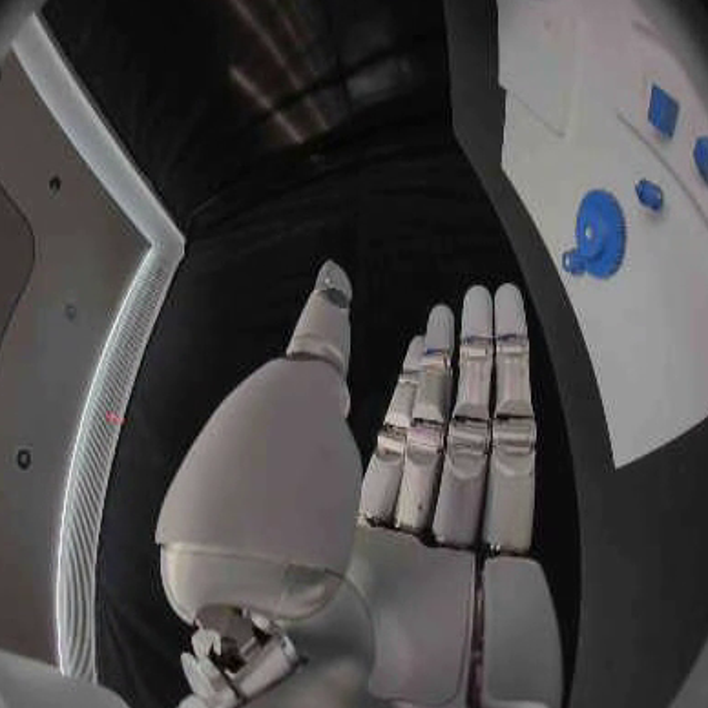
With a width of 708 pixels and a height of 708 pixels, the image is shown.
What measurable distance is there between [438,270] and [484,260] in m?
0.158

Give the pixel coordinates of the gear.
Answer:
(595, 230)

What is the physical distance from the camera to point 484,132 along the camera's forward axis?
0.334 metres

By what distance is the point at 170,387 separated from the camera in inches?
45.91

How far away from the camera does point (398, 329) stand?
0.762 metres

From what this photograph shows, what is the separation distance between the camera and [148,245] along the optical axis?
59.50 inches

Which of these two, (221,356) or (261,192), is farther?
(261,192)

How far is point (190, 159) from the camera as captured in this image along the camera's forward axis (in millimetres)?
1290

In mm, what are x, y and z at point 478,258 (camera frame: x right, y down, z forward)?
(412, -259, 750)

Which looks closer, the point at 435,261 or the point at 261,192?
the point at 435,261

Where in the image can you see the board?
(668, 347)

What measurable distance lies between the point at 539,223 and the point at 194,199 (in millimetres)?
2088

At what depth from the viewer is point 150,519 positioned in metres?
0.895

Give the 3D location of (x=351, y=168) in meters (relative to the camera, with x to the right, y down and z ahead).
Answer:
(-0.008, -0.781, 1.186)

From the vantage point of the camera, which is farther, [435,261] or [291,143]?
[291,143]

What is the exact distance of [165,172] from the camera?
1380mm

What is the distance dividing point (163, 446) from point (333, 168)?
148.4 cm

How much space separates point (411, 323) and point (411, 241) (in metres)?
0.282

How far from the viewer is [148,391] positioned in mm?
1266
